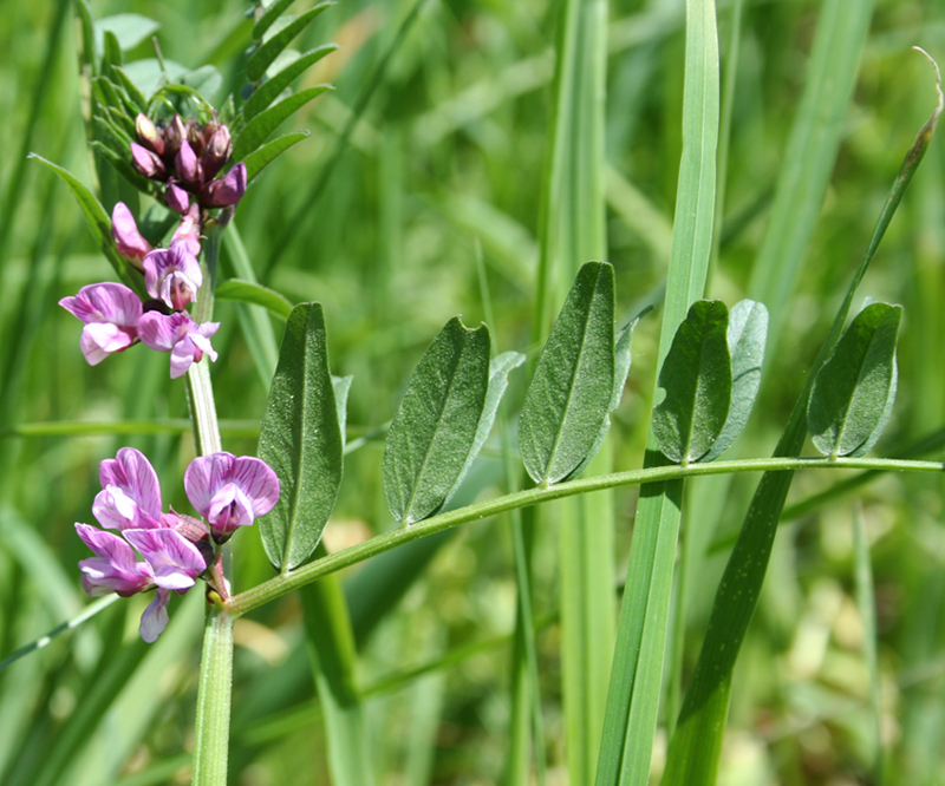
camera-to-surface at <319, 426> distance (millimeters) = 120
range to the green leaflet at <301, 440> (millimeters) = 120
real distance the flower cluster at <163, 266> to the green stem at <215, 615> (millimeters) = 31
depth at the leaf pair at <575, 380> (millimeters) = 126
camera range to the surface at <714, 668> (millimeters) = 137
the flower cluster at <163, 266> distance from viewpoint (millimeters) = 118
measured depth of the purple flower at <230, 491> (millimeters) = 113
the green stem at <215, 615> depth estimate (millimeters) = 116
